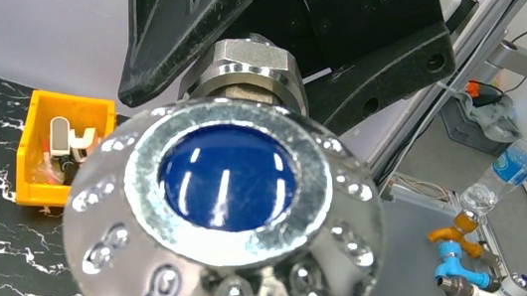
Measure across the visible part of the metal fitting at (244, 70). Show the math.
True size: about 3.4 cm
Endpoints: (195, 63), (301, 78)
Apparent size = sqrt((301 - 195)^2 + (78 - 63)^2) = 107 px
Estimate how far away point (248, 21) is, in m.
0.180
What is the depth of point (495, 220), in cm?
234.5
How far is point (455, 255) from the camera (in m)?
0.749
